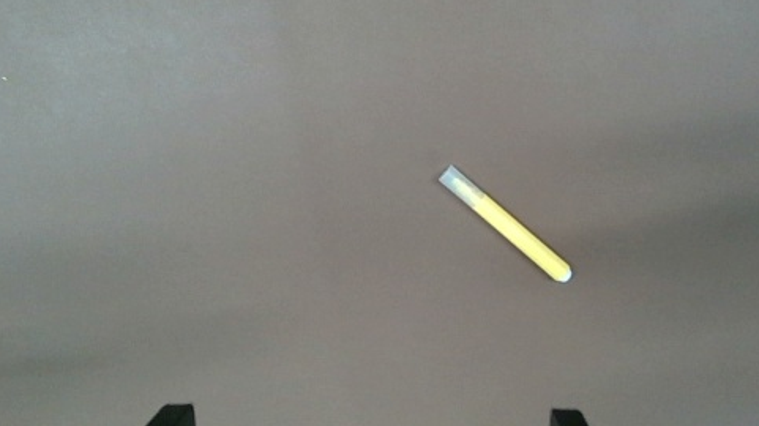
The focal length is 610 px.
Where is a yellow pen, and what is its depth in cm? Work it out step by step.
Location: (504, 226)
Edge pixels: (443, 171), (570, 279)
Size in pixels = sqrt((570 - 443)^2 + (279 - 171)^2) = 167 px
Real size: about 13.7 cm
Distance = focal length * real size / size in pixels = 610 * 13.7 / 167 = 50.0 cm
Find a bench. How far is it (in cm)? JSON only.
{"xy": [147, 57], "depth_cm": 46.8}
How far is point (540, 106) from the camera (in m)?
0.475
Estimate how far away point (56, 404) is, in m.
0.534
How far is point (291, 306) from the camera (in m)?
0.513
